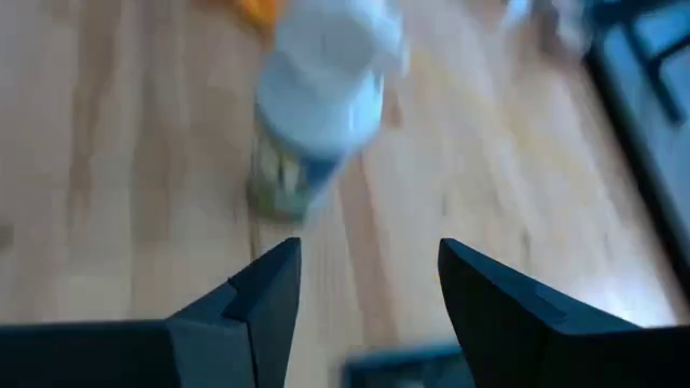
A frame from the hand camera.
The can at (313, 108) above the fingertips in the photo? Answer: Yes
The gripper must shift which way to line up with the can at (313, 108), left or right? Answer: Left
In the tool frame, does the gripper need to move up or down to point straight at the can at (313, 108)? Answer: Up
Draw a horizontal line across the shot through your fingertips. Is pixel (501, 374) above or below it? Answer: Below
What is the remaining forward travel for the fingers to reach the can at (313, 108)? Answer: 3.1 inches
